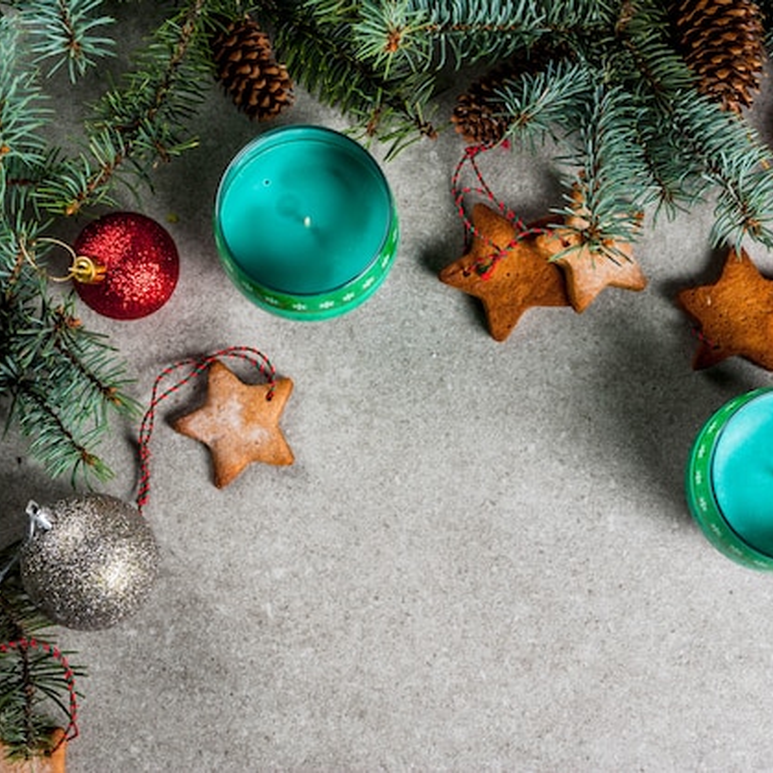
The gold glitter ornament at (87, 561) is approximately 55 millimeters in width.
